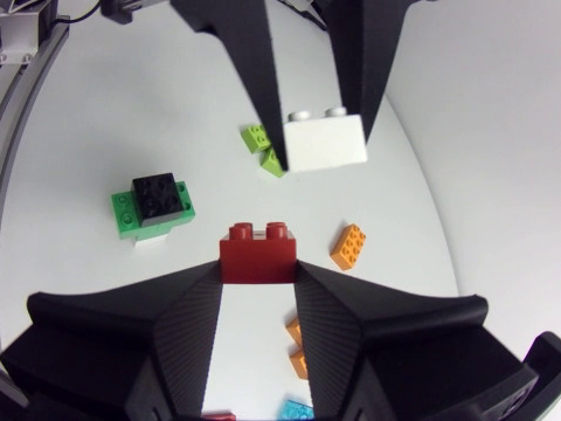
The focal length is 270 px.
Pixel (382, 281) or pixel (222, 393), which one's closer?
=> Pixel (222, 393) is closest.
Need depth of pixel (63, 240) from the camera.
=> Its depth is about 176 millimeters.
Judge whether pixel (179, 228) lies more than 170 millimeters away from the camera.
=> Yep.
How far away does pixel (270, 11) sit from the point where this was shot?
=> That's 600 millimeters.
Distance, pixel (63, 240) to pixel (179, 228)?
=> approx 117 millimeters
